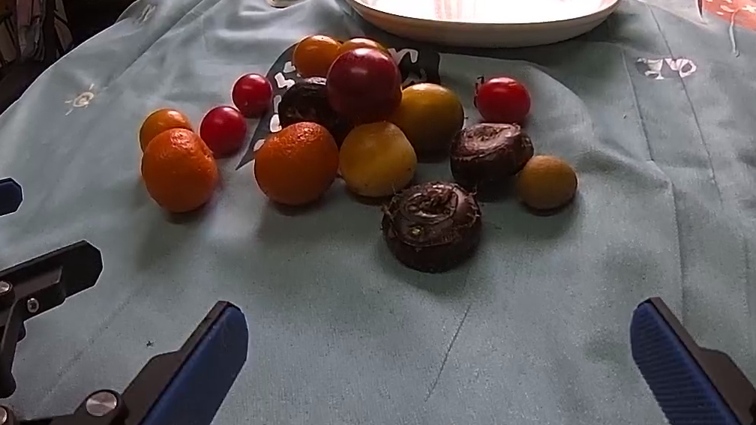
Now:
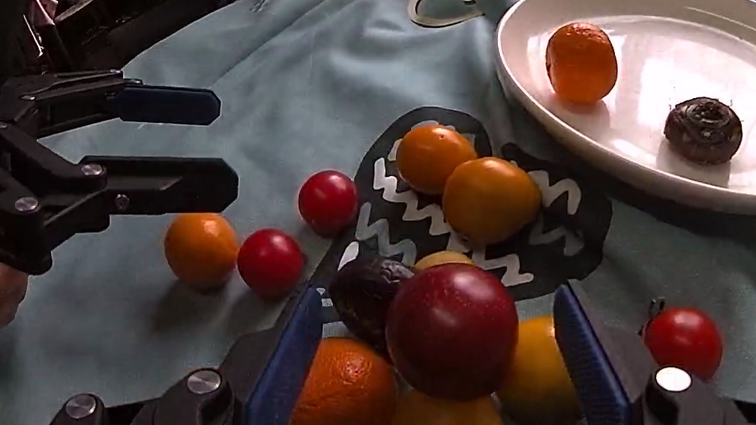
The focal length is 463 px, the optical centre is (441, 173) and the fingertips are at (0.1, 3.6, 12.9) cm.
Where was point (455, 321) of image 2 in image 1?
[366, 71]
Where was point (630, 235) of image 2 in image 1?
[455, 63]
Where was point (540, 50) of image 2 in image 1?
out of view
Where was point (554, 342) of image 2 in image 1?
[422, 93]
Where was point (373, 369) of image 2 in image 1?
[318, 130]
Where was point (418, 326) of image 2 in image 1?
[345, 78]
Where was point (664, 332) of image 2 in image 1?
[487, 89]
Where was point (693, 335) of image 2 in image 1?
[508, 87]
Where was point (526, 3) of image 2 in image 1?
out of view
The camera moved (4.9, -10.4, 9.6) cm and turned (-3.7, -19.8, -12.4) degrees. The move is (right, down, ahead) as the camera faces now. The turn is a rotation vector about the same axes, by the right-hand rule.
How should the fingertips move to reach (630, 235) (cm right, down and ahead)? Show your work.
In image 1: (455, 63)
Lens distortion: small
Corrected for the turn = (455, 63) rotated by (3.7, 19.8, 12.4) degrees = (655, 45)
Shift in y = 45 - 235 = -190 px
Pixels from centre = 45 - 173 = -128 px
Depth = (focal length × move down - pixels from centre × move ahead) / shift = (463 × (-10.4) - (-128) × 9.6) / (-190) = (-4815.2 - (-1228.8)) / (-190) = -3586.4 / (-190) = 18.9 cm
Right of the camera ≈ 8.3 cm
Down from the camera ≈ 2.7 cm
Offset = (right, down, depth) - fingertips = (8.3, 2.7, 18.9) - (0.1, 3.6, 12.9) = (8.2, -0.9, 6.0) cm
Between the fingers? no
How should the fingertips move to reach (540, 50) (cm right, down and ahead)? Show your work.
In image 1: out of view, so can't triangulate
Depth by eye ≈ 29.4 cm
Right of the camera ≈ 6.6 cm
Down from the camera ≈ -8.1 cm
Offset = (right, down, depth) - fingertips = (6.6, -8.1, 29.4) - (0.1, 3.6, 12.9) = (6.5, -11.7, 16.5) cm
Between the fingers? no
